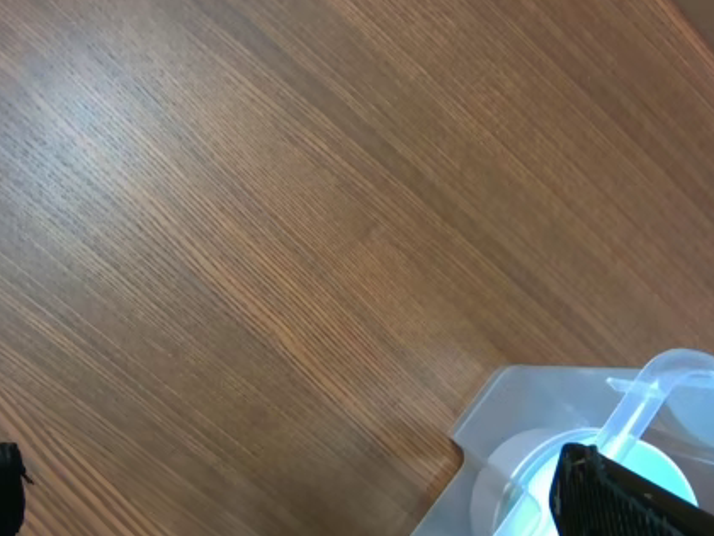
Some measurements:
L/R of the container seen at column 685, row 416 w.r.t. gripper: Right.
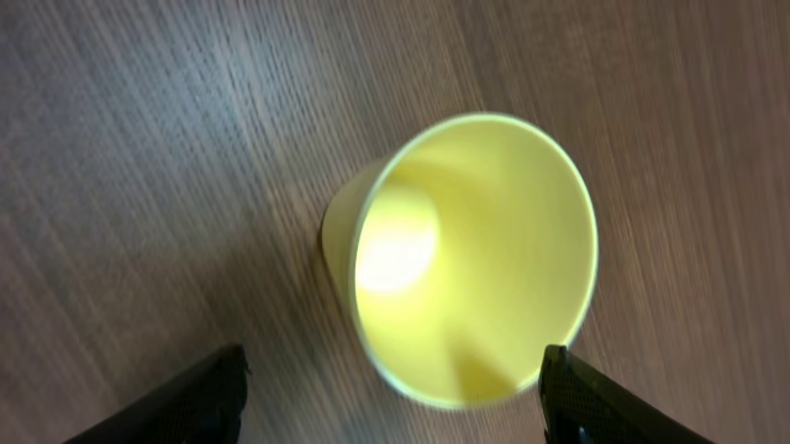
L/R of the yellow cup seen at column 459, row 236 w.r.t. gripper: Right.
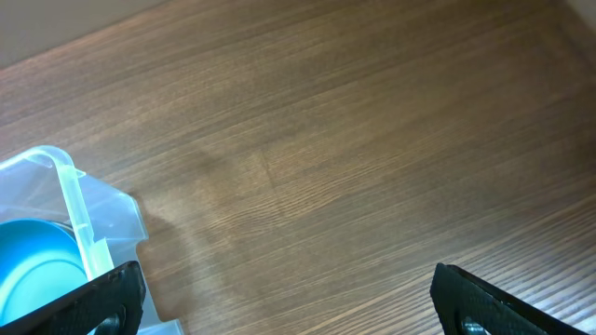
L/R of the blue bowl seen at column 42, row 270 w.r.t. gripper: Left.
